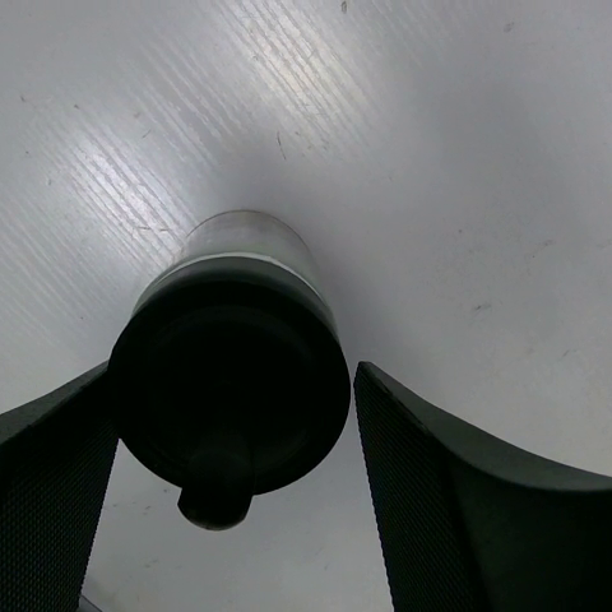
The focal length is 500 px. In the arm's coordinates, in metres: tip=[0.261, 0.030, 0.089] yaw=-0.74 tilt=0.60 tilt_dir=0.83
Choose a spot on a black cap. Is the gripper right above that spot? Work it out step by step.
Black cap: at (230, 385)
Going straight down, the gripper lands at: (238, 368)
Gap right in the picture ≈ 0.000 m
Gap up in the picture ≈ 0.011 m (measured parallel to the ground, though from here the point appears below the landing spot)
Picture right, in the arm's axes = (cos(yaw), sin(yaw)) = (cos(-0.74), sin(-0.74)) = (0.738, -0.674)
Picture up, in the arm's axes = (-sin(yaw), cos(yaw)) = (0.674, 0.738)
Move = gap right × picture right + gap up × picture up = 0.000 × (0.738, -0.674) + 0.011 × (0.674, 0.738) = (0.007, 0.008) m
New position = tip + move = (0.261, 0.030) + (0.007, 0.008) = (0.268, 0.038) m
Length of the move = √(0.007² + 0.008²) = 0.011 m
Lined up (within 0.02 m)? 0.011 < 0.02, so yes
